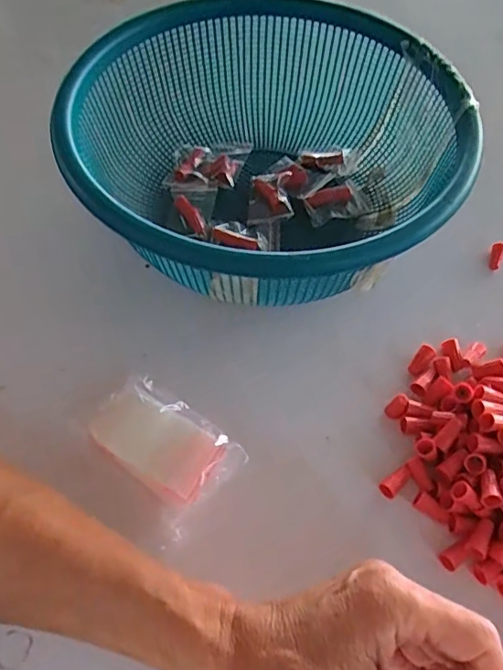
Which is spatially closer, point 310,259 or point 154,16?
point 310,259

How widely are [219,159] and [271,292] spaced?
0.620 ft

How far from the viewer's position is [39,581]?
0.262m

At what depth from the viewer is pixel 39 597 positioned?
26.4 centimetres

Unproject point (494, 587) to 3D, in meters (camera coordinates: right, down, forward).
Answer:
(0.140, 0.145, 0.309)

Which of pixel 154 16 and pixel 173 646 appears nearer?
pixel 173 646

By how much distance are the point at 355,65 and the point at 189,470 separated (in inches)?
15.01

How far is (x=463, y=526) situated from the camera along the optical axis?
0.323 m

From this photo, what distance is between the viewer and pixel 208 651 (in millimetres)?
243

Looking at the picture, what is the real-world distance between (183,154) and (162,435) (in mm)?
277

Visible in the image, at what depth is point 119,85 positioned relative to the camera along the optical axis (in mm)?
482

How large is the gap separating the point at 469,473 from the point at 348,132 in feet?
1.071

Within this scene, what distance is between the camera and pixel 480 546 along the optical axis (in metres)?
0.309

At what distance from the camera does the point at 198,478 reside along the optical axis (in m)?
0.325

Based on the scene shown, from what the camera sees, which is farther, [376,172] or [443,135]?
[376,172]

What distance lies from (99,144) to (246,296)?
17.9cm

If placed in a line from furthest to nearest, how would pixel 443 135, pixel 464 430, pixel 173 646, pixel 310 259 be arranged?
1. pixel 443 135
2. pixel 464 430
3. pixel 310 259
4. pixel 173 646

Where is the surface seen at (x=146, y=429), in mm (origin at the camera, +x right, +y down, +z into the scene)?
(-66, 60, 344)

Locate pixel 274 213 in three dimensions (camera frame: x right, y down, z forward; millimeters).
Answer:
(20, -103, 453)

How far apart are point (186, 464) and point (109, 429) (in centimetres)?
5.5

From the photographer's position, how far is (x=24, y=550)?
262 mm

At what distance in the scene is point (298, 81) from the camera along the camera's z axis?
50.6 centimetres

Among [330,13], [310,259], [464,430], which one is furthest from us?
[330,13]
